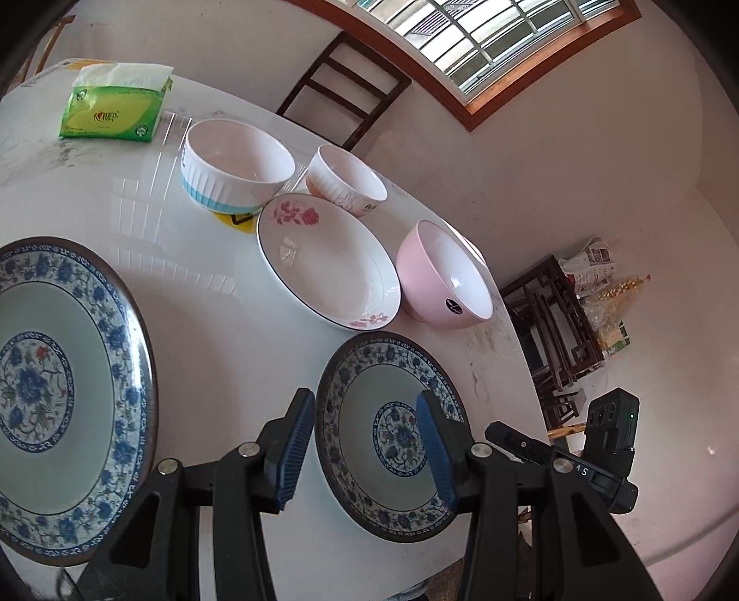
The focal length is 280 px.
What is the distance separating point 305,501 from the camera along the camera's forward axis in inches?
6.48

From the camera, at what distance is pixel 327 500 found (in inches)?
6.89

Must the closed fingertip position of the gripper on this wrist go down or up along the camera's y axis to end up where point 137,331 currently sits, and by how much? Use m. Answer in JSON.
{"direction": "up", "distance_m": 0.028}

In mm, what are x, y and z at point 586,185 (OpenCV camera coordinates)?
(1493, -905, 1307)

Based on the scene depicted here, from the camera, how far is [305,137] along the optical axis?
454 mm

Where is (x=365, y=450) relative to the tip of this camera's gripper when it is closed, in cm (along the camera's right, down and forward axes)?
(0.1, 7.1, 8.1)

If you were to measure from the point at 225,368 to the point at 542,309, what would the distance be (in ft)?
8.22

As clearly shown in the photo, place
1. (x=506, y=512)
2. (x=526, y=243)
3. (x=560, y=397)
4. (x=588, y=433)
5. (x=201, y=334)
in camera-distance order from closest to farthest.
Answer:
1. (x=506, y=512)
2. (x=201, y=334)
3. (x=588, y=433)
4. (x=526, y=243)
5. (x=560, y=397)

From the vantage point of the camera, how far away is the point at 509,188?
1335mm

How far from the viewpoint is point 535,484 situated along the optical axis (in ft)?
0.20

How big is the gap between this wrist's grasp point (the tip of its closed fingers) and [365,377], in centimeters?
12.0

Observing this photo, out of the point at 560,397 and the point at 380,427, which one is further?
the point at 560,397

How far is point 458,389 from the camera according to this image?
359 mm

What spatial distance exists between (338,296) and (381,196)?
0.551 feet

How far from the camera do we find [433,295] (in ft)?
0.96

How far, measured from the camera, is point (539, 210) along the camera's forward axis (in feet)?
4.90

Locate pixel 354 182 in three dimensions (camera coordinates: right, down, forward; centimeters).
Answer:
(-1.4, -20.2, 38.4)

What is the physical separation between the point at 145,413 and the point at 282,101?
111.1 cm

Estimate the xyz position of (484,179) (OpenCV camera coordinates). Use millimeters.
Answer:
(635, -745, 1275)

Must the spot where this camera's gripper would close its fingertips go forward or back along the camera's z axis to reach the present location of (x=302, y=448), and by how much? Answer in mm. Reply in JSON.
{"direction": "back", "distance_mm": 41}

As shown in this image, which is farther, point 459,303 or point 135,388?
point 459,303

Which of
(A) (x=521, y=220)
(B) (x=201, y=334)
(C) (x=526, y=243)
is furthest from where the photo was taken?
(C) (x=526, y=243)

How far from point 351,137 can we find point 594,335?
2016 millimetres

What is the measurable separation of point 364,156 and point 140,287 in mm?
1178

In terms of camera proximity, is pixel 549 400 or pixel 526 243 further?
pixel 549 400

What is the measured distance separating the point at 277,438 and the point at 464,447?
5.9cm

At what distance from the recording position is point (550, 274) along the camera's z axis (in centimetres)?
192.8
